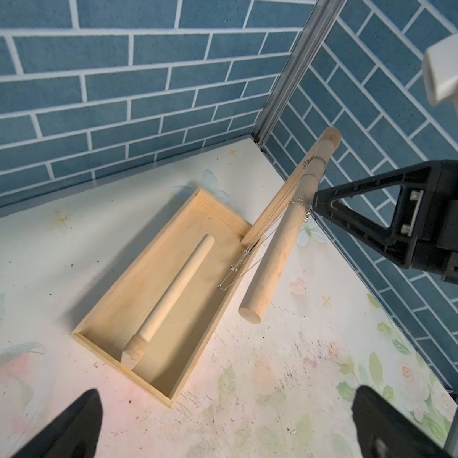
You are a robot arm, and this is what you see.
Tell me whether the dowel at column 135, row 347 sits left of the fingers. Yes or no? Yes.
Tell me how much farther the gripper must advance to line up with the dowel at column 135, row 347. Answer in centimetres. Approximately 10.3 cm.
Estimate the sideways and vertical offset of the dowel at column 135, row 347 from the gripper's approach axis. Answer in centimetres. 8.2 cm left and 9.0 cm down.
